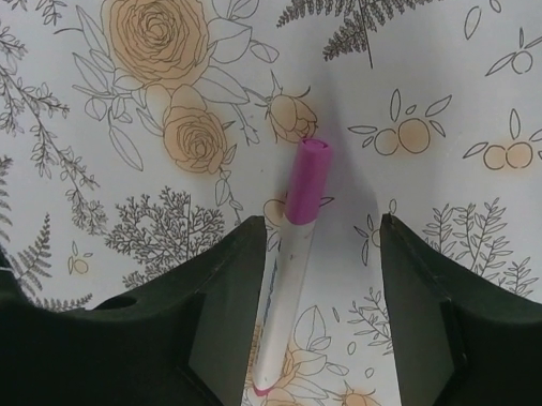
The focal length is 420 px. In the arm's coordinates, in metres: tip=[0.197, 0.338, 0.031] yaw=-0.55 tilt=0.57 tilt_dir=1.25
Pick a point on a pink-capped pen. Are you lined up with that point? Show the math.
Pink-capped pen: at (310, 168)
Where the gripper would land: (328, 208)
Error right in the image ≈ -0.005 m
Error up in the image ≈ 0.018 m
Image right, in the arm's axes = (cos(yaw), sin(yaw)) = (cos(-0.55), sin(-0.55)) = (0.853, -0.523)
Image up, in the arm's axes = (-sin(yaw), cos(yaw)) = (0.523, 0.853)
Move = error right × image right + error up × image up = -0.005 × (0.853, -0.523) + 0.018 × (0.523, 0.853) = (0.005, 0.018) m
Target = tip + move = (0.197, 0.338) + (0.005, 0.018) = (0.202, 0.356) m
Distance to move = √(0.005² + 0.018²) = 0.019 m
Lined up (within 0.02 m)? 0.019 < 0.02, so yes
